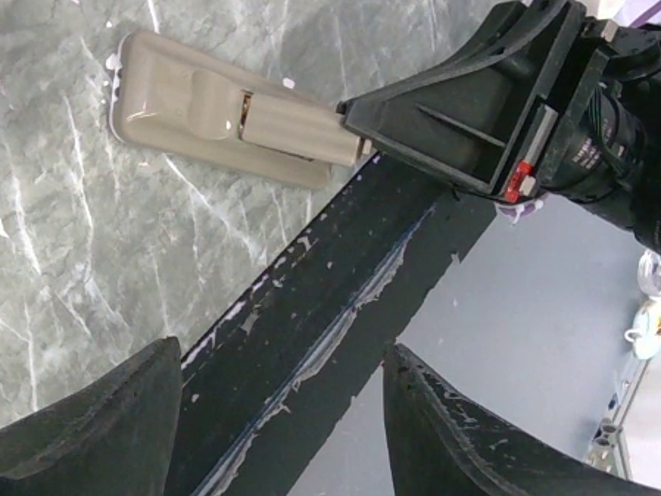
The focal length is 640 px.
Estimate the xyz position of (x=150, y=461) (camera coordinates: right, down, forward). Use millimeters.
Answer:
(-34, 40, 117)

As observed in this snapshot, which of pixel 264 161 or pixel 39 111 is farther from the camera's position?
pixel 264 161

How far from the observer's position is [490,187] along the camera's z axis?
314 mm

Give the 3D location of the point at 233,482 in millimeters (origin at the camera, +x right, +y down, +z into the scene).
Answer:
(-53, 128, 340)

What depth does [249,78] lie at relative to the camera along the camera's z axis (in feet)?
1.03

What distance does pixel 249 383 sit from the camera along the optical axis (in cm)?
35.1

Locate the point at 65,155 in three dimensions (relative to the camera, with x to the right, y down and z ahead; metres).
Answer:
(-0.113, -0.039, 0.267)

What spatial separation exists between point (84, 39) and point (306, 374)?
216mm

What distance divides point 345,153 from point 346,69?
0.07 meters

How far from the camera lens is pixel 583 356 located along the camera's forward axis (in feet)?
2.33

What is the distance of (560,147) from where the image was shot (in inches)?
12.03

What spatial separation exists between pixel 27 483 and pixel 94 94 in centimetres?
23.8

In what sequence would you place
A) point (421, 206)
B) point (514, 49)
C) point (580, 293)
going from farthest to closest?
point (580, 293), point (421, 206), point (514, 49)

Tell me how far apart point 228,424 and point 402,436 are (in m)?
0.24

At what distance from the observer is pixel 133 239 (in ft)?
0.96

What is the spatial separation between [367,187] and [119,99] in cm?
18.5

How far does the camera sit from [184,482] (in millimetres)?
322

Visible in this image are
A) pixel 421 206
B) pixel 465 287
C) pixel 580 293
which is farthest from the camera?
pixel 580 293

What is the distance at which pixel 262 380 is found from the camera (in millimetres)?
357

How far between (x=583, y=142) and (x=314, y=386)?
201 millimetres

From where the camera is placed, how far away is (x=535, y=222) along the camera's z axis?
0.59 meters

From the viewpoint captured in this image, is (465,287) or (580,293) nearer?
(465,287)

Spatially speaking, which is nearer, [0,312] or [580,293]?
[0,312]
